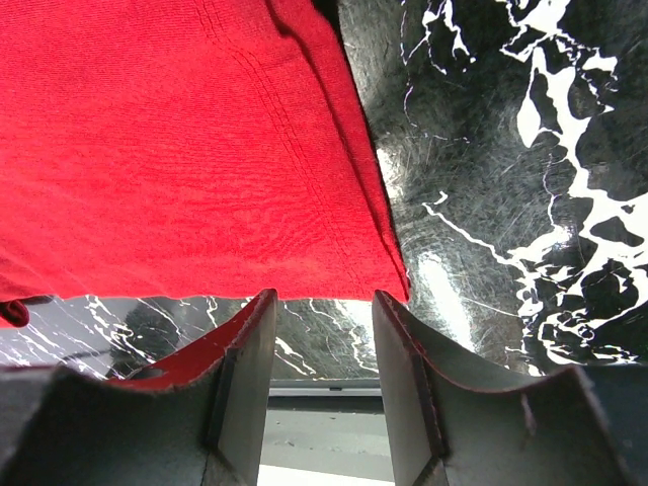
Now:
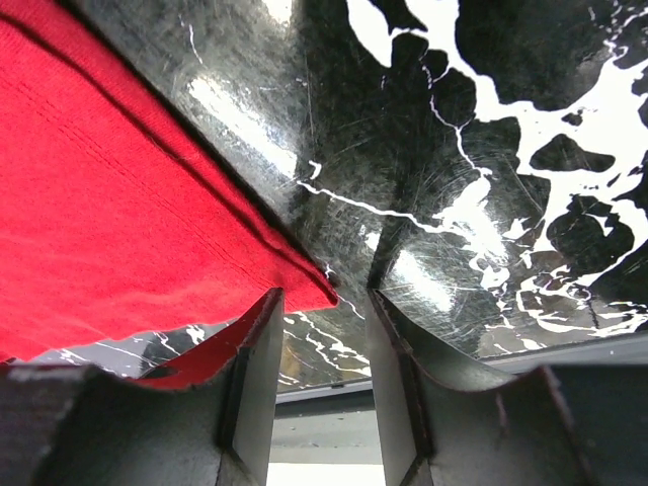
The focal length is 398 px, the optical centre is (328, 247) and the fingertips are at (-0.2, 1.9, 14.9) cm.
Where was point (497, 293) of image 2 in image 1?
[527, 321]
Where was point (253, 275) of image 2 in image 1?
[351, 262]
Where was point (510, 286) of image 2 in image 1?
[539, 317]
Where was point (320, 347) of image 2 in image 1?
[357, 342]
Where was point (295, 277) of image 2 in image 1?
[388, 270]
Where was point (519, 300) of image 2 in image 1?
[541, 330]
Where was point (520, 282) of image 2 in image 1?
[547, 316]
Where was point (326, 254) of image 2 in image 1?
[412, 262]
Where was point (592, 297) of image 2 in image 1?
[595, 338]
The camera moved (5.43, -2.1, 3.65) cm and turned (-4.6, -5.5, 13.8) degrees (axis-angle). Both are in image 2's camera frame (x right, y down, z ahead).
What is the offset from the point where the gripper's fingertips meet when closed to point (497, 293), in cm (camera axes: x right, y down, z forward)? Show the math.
Same point in image 1: (527, 321)
Lens distortion: small
With the camera's turn undone = (527, 321) rotated by (4.6, 5.5, -13.8) degrees = (584, 235)
Shift in x = 584 - 497 = 87 px
Pixels from centre = 584 - 328 = 256 px
Depth = (focal length × move right - pixels from centre × move ahead) / shift = (398 × 5.43 - 256 × 3.65) / 87 = (2161.14 - 934.4) / 87 = 1226.74 / 87 = 14.1 cm
Right of the camera = (x - centre x) × depth / focal length = (497 - 328) × 14.1 / 398 = 6.0 cm
Down from the camera = (y - centre y) × depth / focal length = (293 - 247) × 14.1 / 398 = 1.6 cm
From the fingertips = (right, down, depth) - fingertips = (6.0, 1.6, 14.1) - (-0.2, 1.9, 14.9) = (6.2, -0.3, -0.8) cm
Would the fingertips close on that exact spot? no
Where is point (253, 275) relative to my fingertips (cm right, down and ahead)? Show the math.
Same point in image 1: (351, 262)
Lens distortion: small
With the camera's turn undone = (351, 262) rotated by (4.6, 5.5, -13.8) degrees = (388, 220)
Shift in x = 388 - 253 = 135 px
Pixels from centre = 388 - 328 = 60 px
Depth = (focal length × move right - pixels from centre × move ahead) / shift = (398 × 5.43 - 60 × 3.65) / 135 = (2161.14 - 219) / 135 = 1942.14 / 135 = 14.4 cm
Right of the camera = (x - centre x) × depth / focal length = (253 - 328) × 14.4 / 398 = -2.7 cm
Down from the camera = (y - centre y) × depth / focal length = (275 - 247) × 14.4 / 398 = 1.0 cm
From the fingertips = (right, down, depth) - fingertips = (-2.7, 1.0, 14.4) - (-0.2, 1.9, 14.9) = (-2.5, -0.9, -0.5) cm
Would the fingertips close on that exact spot? maybe
